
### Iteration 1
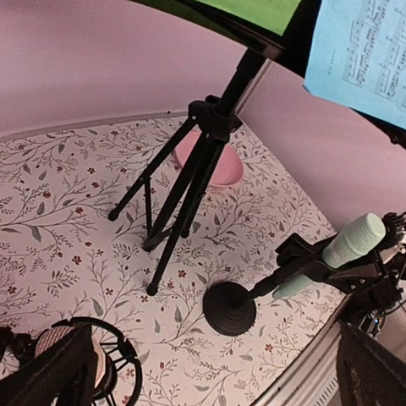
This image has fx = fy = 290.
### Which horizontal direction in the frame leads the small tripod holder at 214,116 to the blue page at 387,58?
right


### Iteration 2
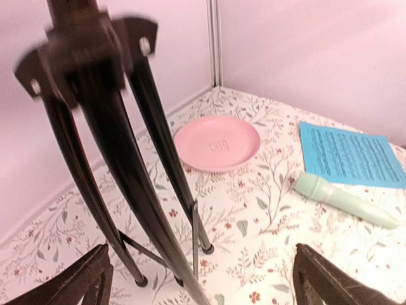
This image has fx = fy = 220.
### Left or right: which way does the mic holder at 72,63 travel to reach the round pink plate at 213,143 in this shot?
right

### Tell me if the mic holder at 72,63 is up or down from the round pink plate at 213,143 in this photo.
up

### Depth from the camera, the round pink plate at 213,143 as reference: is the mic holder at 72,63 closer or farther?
closer

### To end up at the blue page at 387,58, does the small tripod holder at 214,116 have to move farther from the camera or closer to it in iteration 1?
closer

